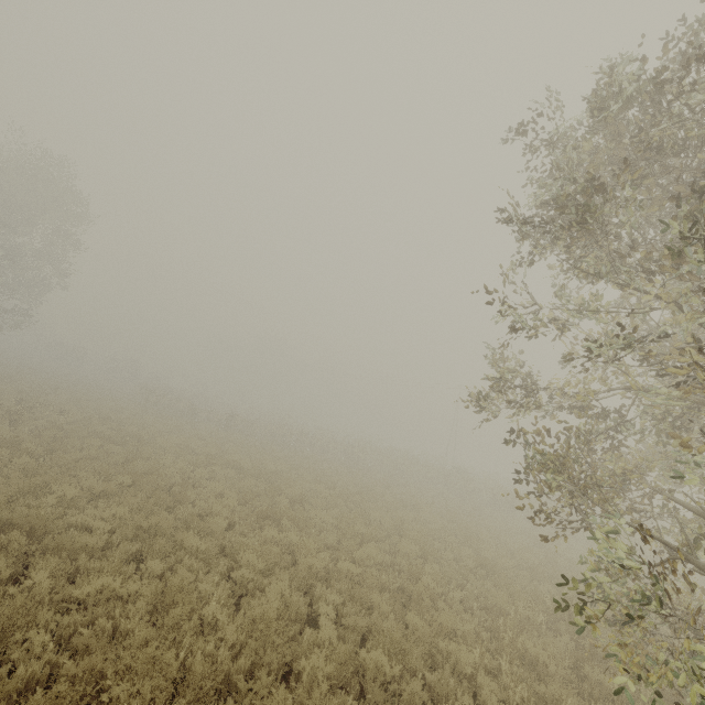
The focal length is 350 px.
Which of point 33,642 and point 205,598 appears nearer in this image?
point 33,642

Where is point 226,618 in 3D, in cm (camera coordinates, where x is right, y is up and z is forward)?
(-209, -440, 583)

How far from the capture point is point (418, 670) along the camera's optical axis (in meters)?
5.94

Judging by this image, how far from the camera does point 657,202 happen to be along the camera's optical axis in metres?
5.51

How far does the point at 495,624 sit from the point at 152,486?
10.2 metres

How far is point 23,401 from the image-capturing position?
59.0 feet

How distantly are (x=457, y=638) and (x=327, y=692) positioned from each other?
3.33 metres

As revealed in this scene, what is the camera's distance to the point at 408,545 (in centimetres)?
1120

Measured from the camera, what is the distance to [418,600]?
8234 mm

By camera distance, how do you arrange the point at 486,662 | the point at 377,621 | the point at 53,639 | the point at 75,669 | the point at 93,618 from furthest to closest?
1. the point at 377,621
2. the point at 486,662
3. the point at 93,618
4. the point at 53,639
5. the point at 75,669

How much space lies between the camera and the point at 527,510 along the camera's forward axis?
83.1 ft

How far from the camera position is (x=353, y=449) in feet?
100

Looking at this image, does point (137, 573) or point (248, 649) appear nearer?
point (248, 649)

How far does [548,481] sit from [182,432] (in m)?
21.6

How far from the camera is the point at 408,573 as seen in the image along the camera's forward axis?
944 centimetres

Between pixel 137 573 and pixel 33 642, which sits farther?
pixel 137 573

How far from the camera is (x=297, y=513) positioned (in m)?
12.0

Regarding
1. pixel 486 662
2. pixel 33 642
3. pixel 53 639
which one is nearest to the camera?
pixel 33 642

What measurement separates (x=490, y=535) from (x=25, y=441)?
18.8 meters

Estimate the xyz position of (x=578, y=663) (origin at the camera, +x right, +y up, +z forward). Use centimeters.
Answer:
(466, -640, 725)
